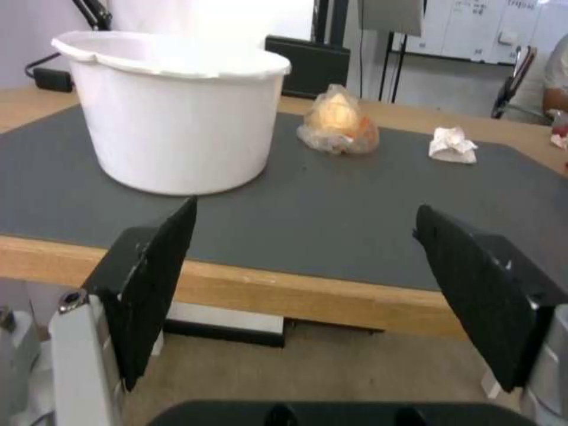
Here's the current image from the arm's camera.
The vector from the bowl @ (174, 109) to the point at (515, 275) has a length of 220 mm.
Of the point at (429, 116) and the point at (300, 238), the shallower in depth is the point at (300, 238).
The bowl @ (174, 109) lies at roughly 222 mm from the camera.
From where the picture was taken, the point at (345, 230) is about 265 mm away.
The point at (515, 275) has a depth from the camera of 77 mm.
Looking at the point at (354, 145) and the point at (137, 150), the one further back is the point at (354, 145).
